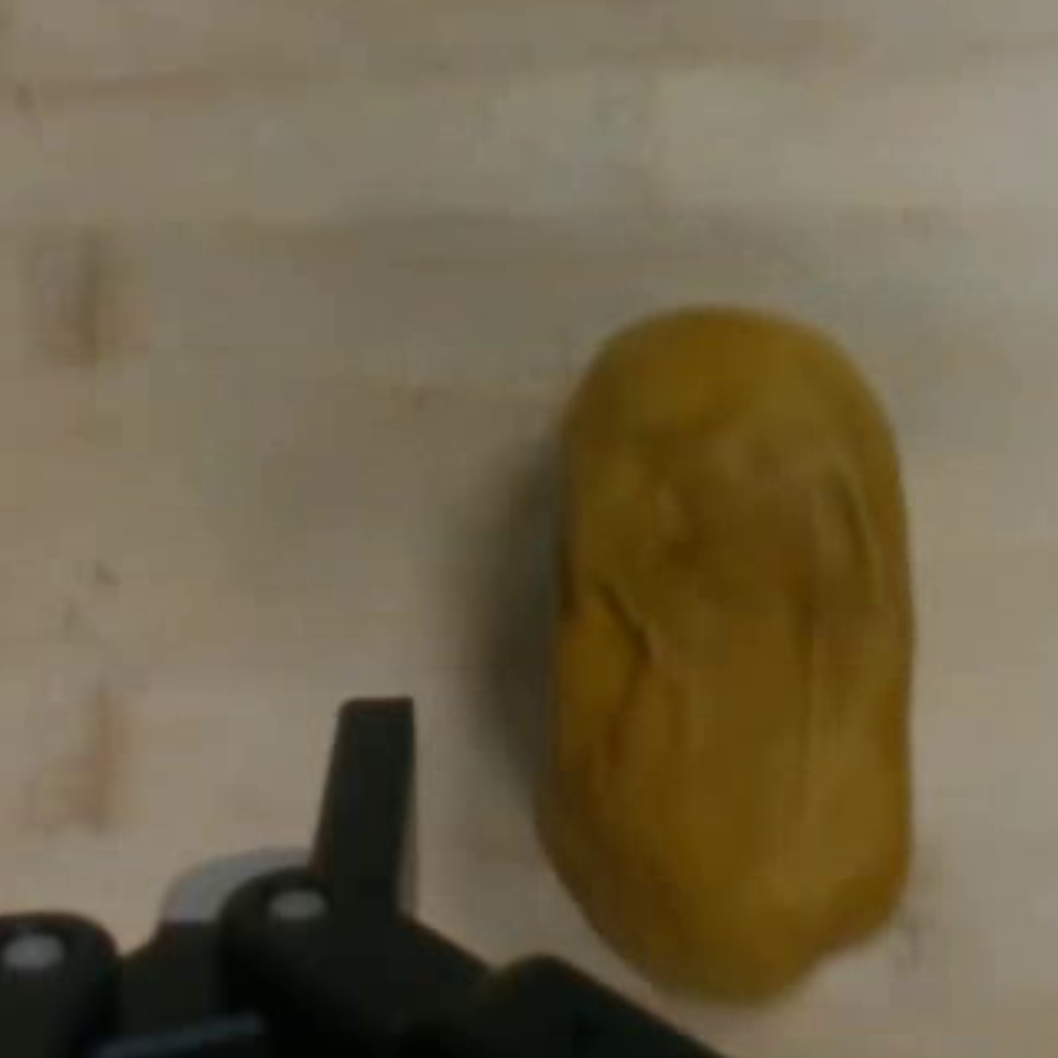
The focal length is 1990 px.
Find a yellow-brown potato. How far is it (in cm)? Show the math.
Position in the image: (735, 636)
Opposite edges: (722, 1000), (734, 309)
Size in the image = √((734 − 722)² + (1000 − 309)²) = 691 px
Real size ≈ 9.2 cm
Depth = focal length × real size ÷ size in the image = 1990 × 9.2 ÷ 691 = 26.5 cm
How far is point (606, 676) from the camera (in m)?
0.257
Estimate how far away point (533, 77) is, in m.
0.324
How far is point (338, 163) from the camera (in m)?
0.322
